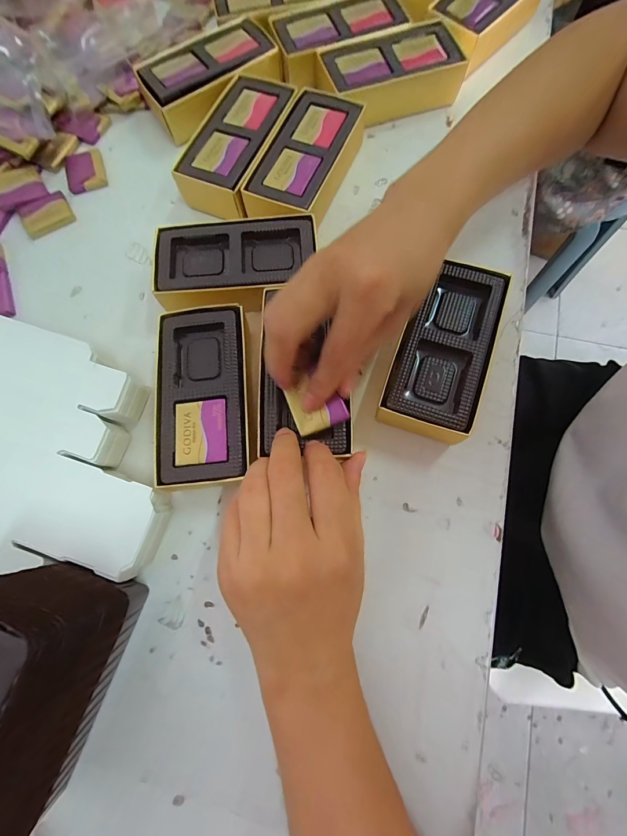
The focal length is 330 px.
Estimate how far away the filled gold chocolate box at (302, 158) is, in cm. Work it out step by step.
Endpoints: (337, 96), (273, 216)
Actual span ≈ 11.0 cm
Span in pixels = √((337 - 273)² + (216 - 96)²) = 136 px
Distance = focal length × actual span / span in pixels = 330 × 11.0 / 136 = 26.7 cm
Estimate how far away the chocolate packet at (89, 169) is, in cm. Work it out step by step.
Endpoints: (80, 152), (90, 191)
Actual span ≈ 3.6 cm
Span in pixels = √((90 - 80)² + (191 - 152)²) = 40 px
Distance = focal length × actual span / span in pixels = 330 × 3.6 / 40 = 29.7 cm
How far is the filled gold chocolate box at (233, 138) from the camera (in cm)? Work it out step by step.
Endpoints: (255, 77), (201, 212)
Actual span ≈ 12.0 cm
Span in pixels = √((255 - 201)² + (212 - 77)²) = 145 px
Distance = focal length × actual span / span in pixels = 330 × 12.0 / 145 = 27.3 cm
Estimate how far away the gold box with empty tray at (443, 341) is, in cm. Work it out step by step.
Endpoints: (471, 265), (419, 434)
Actual span ≈ 11.8 cm
Span in pixels = √((471 - 419)² + (434 - 265)²) = 177 px
Distance = focal length × actual span / span in pixels = 330 × 11.8 / 177 = 22.0 cm
